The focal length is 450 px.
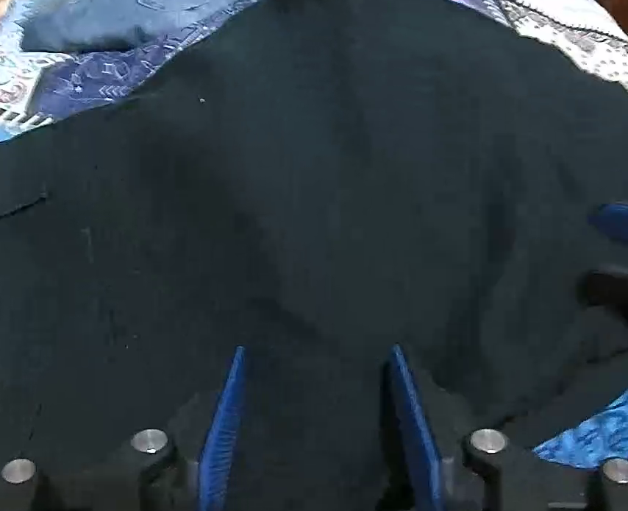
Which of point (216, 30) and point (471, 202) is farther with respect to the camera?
point (216, 30)

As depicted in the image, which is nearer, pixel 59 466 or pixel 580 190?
pixel 59 466

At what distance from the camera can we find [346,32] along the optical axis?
0.190 metres

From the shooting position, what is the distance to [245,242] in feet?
0.479

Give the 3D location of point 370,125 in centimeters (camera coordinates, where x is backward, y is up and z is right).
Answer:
(-16.6, 4.9, 2.1)

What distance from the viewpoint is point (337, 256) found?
14.3 centimetres

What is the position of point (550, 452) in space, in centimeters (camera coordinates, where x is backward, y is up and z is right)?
(-11.2, -5.9, 7.0)

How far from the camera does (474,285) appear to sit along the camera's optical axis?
0.139 m

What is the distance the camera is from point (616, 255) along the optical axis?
15.5cm

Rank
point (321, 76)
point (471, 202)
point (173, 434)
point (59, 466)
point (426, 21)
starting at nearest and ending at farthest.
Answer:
point (173, 434) → point (59, 466) → point (471, 202) → point (321, 76) → point (426, 21)

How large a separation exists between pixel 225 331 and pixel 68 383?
58 millimetres

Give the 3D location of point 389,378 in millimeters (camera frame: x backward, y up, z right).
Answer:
(-123, -35, 21)

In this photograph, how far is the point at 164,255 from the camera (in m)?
0.152

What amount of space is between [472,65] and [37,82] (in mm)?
274

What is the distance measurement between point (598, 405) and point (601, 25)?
52.5cm

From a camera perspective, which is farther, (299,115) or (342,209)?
(299,115)

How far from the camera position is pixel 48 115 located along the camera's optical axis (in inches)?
9.86

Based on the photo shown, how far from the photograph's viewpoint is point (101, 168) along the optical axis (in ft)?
0.575

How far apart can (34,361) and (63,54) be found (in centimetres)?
26.1

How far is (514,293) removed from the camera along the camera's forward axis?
13.8 cm

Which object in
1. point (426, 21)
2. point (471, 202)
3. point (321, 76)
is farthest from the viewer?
point (426, 21)

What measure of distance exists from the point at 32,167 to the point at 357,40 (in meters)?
0.162
